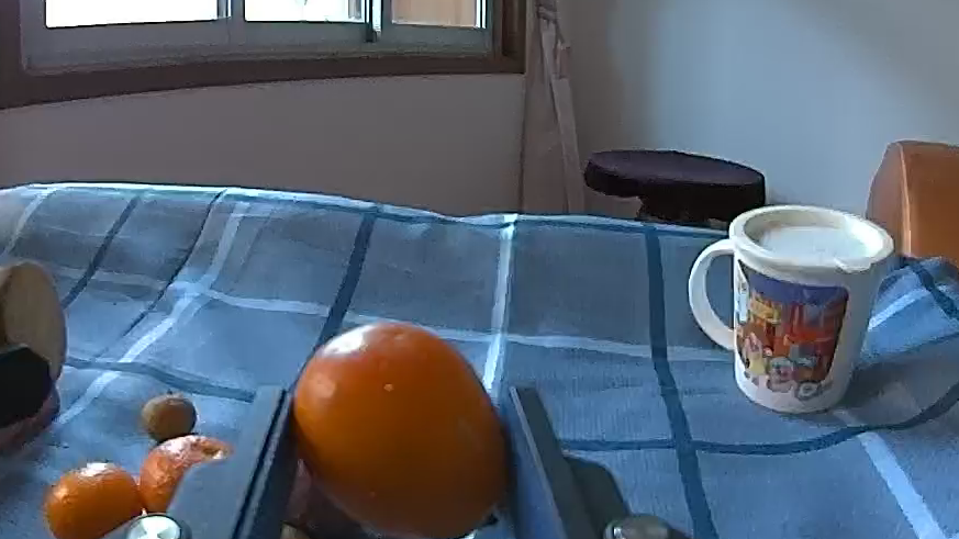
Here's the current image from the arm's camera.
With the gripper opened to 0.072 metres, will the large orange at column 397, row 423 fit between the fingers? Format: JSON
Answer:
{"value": true}
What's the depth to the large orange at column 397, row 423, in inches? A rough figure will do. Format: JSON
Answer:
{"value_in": 4}
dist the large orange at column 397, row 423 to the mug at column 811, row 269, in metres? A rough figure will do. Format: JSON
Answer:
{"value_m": 0.28}
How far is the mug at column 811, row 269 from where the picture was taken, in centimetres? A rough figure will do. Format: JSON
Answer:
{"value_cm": 29}
